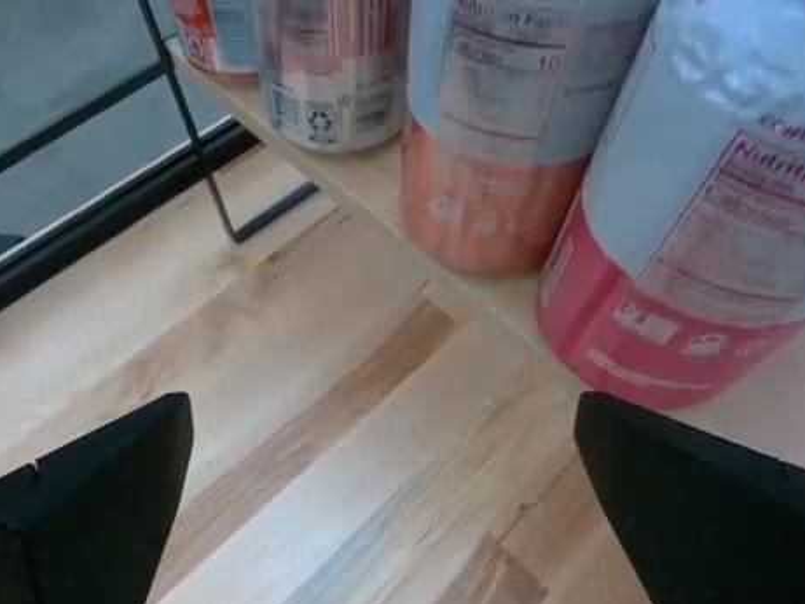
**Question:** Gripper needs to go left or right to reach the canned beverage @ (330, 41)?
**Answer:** Left

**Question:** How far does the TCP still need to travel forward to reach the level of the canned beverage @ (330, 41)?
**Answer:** 10.8 cm

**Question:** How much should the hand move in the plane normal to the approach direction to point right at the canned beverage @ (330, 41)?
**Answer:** Left 1.1 cm, then up 7.9 cm

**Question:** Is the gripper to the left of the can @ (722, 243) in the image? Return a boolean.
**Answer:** True

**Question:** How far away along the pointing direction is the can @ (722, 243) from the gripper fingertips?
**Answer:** 2.7 cm

